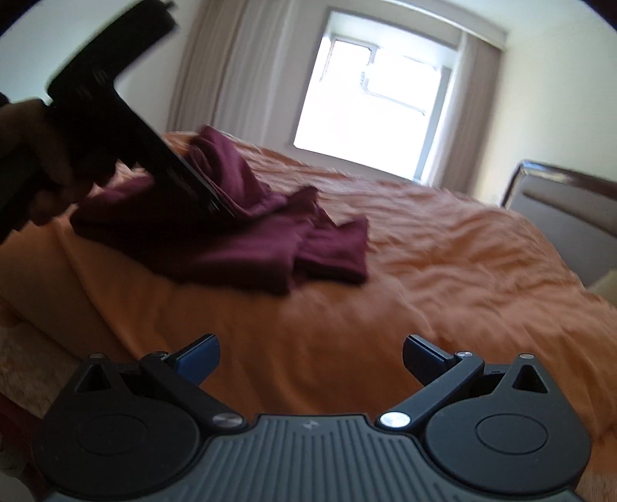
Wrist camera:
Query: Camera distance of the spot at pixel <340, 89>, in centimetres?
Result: Estimated at 264.7 centimetres.
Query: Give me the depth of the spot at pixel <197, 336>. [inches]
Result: Roughly 6.9 inches.
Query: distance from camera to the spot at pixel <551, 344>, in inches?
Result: Approximately 8.2 inches.
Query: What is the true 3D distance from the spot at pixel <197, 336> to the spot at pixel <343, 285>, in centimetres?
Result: approx 13.2 centimetres
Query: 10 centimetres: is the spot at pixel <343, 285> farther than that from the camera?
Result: yes
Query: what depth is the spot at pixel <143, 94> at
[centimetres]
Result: About 187.7 centimetres from the camera.
